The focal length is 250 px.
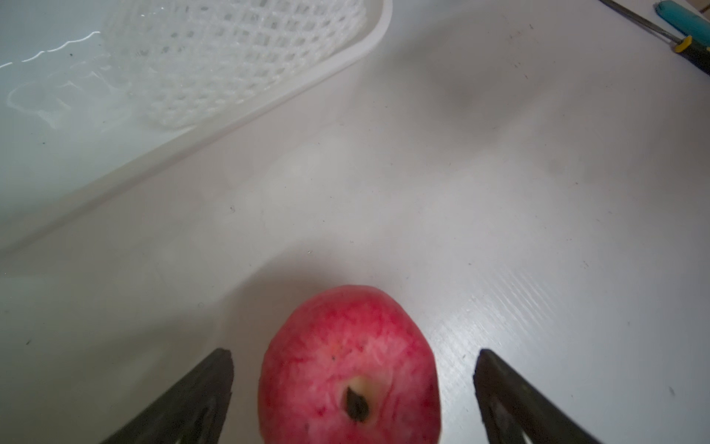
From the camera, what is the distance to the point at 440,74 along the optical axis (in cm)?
20.9

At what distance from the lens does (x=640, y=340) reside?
17.0 cm

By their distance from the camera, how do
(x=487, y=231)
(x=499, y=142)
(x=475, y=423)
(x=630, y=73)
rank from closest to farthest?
1. (x=475, y=423)
2. (x=487, y=231)
3. (x=499, y=142)
4. (x=630, y=73)

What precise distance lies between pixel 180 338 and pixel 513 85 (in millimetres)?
302

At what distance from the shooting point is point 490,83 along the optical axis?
215 mm

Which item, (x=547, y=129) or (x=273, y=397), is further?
(x=547, y=129)

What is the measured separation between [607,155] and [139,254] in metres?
0.352

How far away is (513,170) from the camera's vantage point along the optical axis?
0.193 meters

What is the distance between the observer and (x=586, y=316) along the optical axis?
16.9cm

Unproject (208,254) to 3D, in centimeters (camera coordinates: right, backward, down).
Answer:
(-8.3, -14.2, 1.8)

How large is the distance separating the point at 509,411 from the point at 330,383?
55 mm

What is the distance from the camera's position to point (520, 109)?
213 mm

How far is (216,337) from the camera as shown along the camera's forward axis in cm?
13.2

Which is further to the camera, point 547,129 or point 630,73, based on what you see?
point 630,73

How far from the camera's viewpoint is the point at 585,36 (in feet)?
0.848

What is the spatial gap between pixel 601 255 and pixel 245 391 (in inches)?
9.99

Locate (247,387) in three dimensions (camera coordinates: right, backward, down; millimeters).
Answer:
(-55, -128, 81)

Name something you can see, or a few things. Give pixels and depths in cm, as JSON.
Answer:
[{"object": "bare apple", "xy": [346, 383], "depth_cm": 7.9}]
